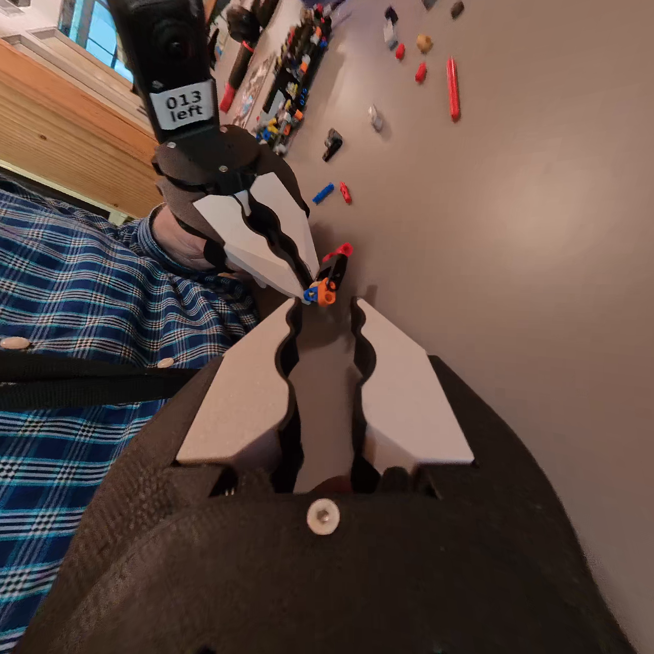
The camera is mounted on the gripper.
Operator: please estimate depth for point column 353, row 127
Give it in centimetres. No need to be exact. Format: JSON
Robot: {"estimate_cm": 24}
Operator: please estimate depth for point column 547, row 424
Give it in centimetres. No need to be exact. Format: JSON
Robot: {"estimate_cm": 10}
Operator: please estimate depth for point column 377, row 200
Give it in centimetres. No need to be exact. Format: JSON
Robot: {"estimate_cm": 19}
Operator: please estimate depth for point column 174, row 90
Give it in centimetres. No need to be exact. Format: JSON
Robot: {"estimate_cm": 17}
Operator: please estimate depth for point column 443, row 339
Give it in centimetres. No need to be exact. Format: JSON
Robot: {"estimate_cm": 13}
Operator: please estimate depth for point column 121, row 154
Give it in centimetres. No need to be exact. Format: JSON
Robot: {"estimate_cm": 64}
